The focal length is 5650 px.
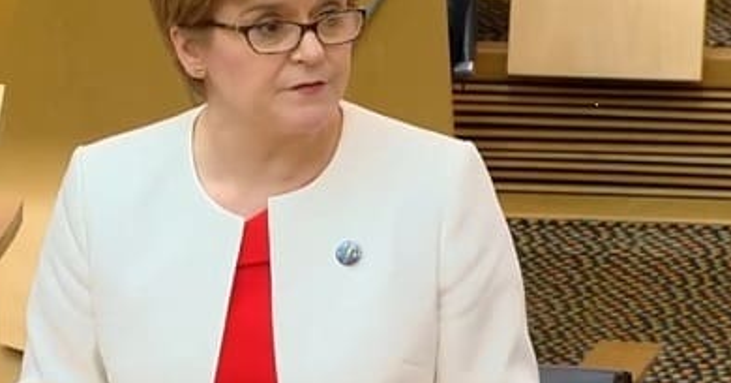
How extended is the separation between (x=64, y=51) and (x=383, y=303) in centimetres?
444

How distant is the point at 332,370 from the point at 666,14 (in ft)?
19.5

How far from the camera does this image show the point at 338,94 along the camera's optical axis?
207 inches

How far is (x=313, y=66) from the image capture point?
204 inches

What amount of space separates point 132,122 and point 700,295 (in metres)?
1.21

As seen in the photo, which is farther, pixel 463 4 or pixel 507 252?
pixel 463 4

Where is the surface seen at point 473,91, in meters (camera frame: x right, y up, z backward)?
(0.22, 0.20, -11.51)

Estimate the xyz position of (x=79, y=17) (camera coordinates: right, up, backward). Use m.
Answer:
(-0.49, 0.30, -9.62)

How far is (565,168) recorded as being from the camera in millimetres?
11442

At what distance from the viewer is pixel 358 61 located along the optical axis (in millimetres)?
9377

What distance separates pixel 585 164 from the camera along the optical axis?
11419mm

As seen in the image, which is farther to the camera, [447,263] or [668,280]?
[668,280]

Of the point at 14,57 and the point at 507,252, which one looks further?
the point at 14,57

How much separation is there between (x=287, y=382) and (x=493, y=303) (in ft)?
0.68

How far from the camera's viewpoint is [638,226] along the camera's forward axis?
439 inches

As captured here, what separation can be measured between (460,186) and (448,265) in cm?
9

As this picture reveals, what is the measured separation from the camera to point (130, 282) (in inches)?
211

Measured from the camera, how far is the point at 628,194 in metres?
11.4

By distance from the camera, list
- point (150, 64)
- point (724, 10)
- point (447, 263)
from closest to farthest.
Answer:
1. point (447, 263)
2. point (150, 64)
3. point (724, 10)

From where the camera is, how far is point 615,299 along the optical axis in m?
10.2

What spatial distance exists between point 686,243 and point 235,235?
5.63 metres

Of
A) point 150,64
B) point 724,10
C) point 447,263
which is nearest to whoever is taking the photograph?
point 447,263

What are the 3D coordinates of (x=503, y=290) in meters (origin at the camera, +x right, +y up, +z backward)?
(0.13, -0.09, -5.29)
